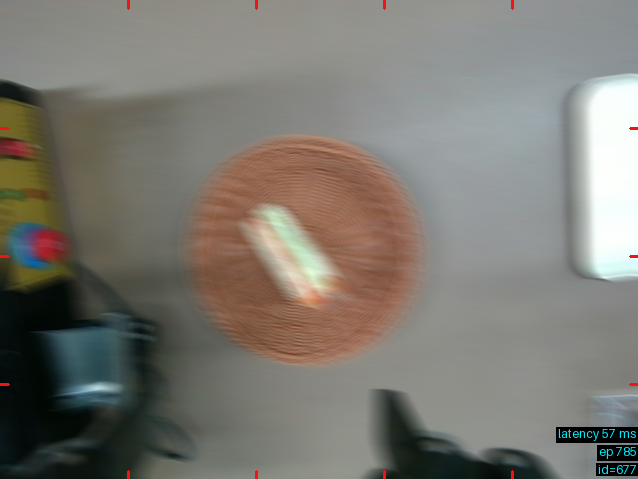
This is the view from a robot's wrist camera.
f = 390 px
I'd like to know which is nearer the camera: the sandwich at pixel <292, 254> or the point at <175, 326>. the sandwich at pixel <292, 254>
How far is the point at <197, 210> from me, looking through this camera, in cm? 48.1 cm
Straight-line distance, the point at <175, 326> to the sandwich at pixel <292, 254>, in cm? 23.7 cm
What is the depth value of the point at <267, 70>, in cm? 51.4 cm
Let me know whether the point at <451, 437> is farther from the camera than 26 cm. yes
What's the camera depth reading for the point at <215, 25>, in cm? 50.9 cm
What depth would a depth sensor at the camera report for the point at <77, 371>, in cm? 49.6 cm
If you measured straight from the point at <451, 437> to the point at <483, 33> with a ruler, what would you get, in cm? 56.8 cm
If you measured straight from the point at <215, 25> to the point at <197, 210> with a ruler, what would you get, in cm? 25.0 cm
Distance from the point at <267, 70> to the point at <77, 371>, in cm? 46.6 cm
